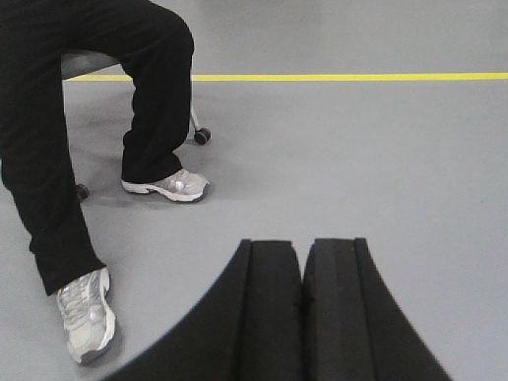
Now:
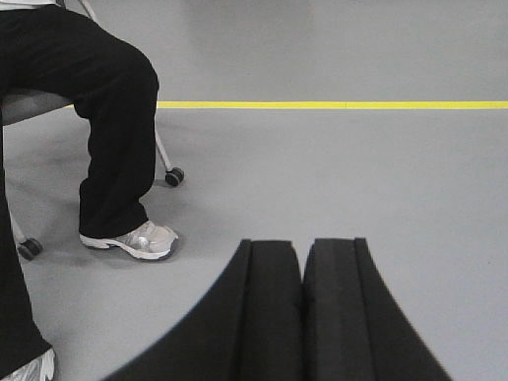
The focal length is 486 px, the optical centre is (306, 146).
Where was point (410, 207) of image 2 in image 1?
[412, 159]
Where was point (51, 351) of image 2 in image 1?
[106, 269]
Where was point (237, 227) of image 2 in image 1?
[258, 179]
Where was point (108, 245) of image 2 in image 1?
[148, 190]
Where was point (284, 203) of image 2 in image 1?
[300, 157]
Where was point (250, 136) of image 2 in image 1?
[268, 103]
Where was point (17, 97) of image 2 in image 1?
[72, 56]
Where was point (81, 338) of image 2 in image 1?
[129, 261]
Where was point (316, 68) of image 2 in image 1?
[326, 46]
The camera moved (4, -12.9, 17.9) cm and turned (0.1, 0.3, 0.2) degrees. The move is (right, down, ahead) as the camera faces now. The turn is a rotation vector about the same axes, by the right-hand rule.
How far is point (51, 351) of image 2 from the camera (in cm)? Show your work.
Same point in image 1: (106, 269)
Lens distortion: small
Corrected for the turn = (106, 269) rotated by (-0.1, -0.3, -0.2) degrees = (103, 271)
Disparity in y = 271 - 351 = -80 px
Pixels from centre = 271 - 146 = 125 px
Depth = (focal length * move down - pixels from centre * move ahead) / disparity = (486 * (-12.9) - 125 * 17.9) / (-80) = (-6269.4 - 2237.5) / (-80) = -8506.9 / (-80) = 106.3 cm
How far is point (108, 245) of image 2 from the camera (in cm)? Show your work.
Same point in image 1: (148, 190)
Lens distortion: small
Corrected for the turn = (148, 190) rotated by (-0.1, -0.3, -0.2) degrees = (145, 191)
Disparity in y = 191 - 245 = -54 px
Pixels from centre = 191 - 146 = 45 px
Depth = (focal length * move down - pixels from centre * move ahead) / disparity = (486 * (-12.9) - 45 * 17.9) / (-54) = (-6269.4 - 805.5) / (-54) = -7074.9 / (-54) = 131.0 cm
